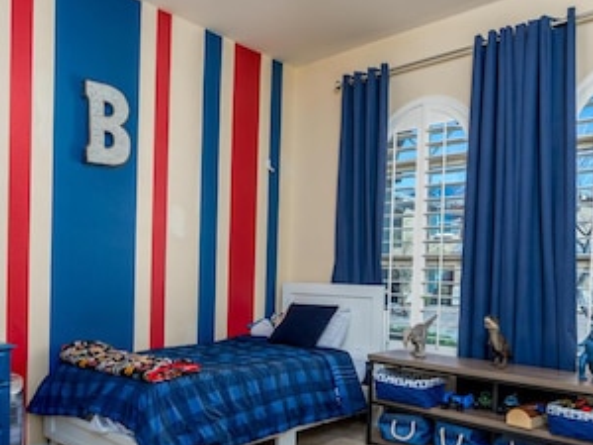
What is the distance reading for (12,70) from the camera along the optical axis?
3335mm

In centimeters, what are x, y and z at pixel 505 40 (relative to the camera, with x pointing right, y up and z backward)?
(131, 112, -371)

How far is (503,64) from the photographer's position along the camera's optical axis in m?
3.69

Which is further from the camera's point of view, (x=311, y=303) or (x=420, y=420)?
(x=311, y=303)

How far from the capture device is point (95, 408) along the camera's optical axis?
2.75 metres

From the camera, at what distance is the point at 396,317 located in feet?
13.7

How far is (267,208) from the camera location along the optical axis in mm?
4880

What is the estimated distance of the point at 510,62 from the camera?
3671 millimetres

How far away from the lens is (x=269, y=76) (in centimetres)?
497

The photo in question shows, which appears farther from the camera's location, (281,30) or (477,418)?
(281,30)

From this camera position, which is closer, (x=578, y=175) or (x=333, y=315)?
(x=578, y=175)

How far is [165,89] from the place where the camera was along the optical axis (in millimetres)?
4119

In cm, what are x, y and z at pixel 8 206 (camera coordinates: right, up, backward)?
(-169, 8, -325)

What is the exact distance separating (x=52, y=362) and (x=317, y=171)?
2.66 m

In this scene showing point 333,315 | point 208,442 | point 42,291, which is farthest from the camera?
point 333,315

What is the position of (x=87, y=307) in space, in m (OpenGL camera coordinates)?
(-1.37, -0.57, -3.55)

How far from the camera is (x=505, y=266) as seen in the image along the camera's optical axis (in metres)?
3.51

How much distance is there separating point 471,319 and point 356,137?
1.70 m

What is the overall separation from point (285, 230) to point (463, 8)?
2.21 m

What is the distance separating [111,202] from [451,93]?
249 centimetres

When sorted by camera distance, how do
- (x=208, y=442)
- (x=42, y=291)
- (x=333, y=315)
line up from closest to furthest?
(x=208, y=442) < (x=42, y=291) < (x=333, y=315)

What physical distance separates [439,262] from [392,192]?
682 millimetres

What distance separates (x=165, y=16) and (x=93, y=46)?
0.66 metres
